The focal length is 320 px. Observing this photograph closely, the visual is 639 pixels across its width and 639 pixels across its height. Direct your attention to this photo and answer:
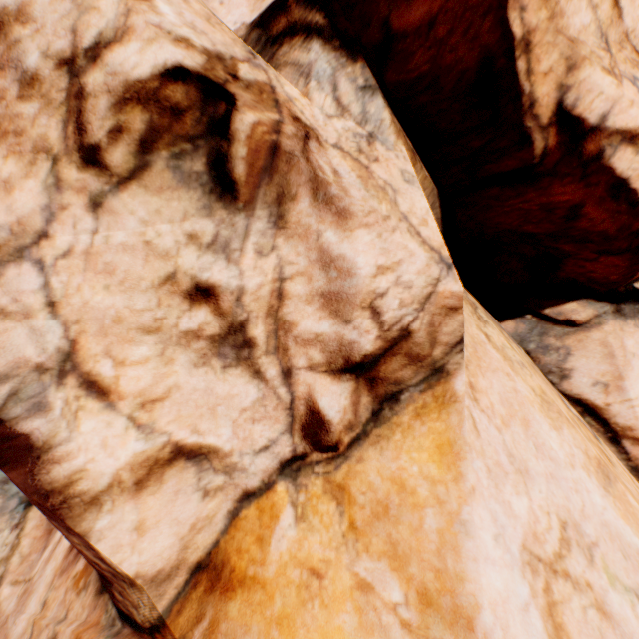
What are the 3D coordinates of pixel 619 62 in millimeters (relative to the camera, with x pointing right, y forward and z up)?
(4978, 5301, 4265)

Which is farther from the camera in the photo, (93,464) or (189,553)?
(189,553)

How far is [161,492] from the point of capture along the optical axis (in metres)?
4.26

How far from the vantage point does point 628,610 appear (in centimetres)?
379

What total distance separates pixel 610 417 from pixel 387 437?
5990 mm

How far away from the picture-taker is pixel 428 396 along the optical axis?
4727 mm

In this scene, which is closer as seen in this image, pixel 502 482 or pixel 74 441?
pixel 74 441

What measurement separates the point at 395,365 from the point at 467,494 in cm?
186

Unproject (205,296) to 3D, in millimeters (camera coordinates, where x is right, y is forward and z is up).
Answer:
(-1546, 4320, 317)

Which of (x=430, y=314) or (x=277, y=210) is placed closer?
(x=277, y=210)

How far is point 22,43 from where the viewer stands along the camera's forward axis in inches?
143

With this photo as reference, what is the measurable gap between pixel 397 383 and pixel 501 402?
1.99 m

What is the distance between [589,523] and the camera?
4387mm

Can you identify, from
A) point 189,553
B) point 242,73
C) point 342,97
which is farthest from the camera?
point 342,97

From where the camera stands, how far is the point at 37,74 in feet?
12.0

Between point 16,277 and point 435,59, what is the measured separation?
6.63 meters

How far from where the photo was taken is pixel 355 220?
443 centimetres

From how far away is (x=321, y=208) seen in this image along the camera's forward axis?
4.36 meters

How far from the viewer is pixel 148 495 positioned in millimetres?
4141

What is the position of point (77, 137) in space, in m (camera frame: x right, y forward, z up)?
(-2.76, 3.64, 2.07)

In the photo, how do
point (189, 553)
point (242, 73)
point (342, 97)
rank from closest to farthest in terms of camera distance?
1. point (242, 73)
2. point (189, 553)
3. point (342, 97)

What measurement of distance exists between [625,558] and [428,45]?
7.72 m

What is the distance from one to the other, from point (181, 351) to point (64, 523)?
2.50m
